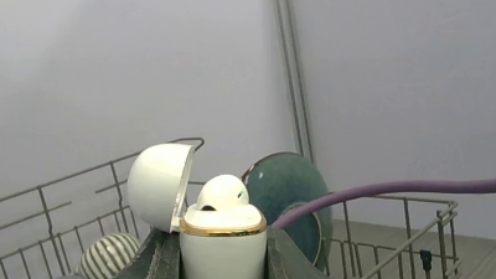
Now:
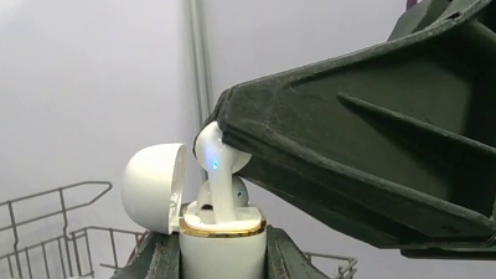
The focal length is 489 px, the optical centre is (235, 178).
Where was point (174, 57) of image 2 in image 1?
[256, 6]
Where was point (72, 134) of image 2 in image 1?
[163, 93]
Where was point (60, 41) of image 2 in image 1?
[144, 3]
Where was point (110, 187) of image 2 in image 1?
[203, 143]
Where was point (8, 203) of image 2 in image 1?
[110, 164]
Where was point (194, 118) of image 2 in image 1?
[279, 64]
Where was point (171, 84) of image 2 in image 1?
[256, 35]
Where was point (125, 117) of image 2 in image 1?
[212, 72]
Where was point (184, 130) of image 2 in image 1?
[271, 81]
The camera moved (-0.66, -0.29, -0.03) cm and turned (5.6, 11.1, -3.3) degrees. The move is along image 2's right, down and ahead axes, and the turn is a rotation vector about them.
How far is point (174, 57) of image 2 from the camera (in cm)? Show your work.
Match in image 1: (256, 6)
Lens distortion: small
Corrected for the turn = (256, 6) rotated by (-5.6, -11.1, 3.3) degrees = (170, 56)
Parallax in x = 170 - 174 = -4 px, too small to triangulate
Depth by eye ~ 99.8 cm
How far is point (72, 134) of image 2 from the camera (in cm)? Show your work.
Match in image 1: (163, 93)
Lens distortion: small
Corrected for the turn = (163, 93) rotated by (-5.6, -11.1, 3.3) degrees = (68, 132)
Parallax in x = 68 - 72 = -4 px, too small to triangulate
Depth by eye ~ 81.5 cm
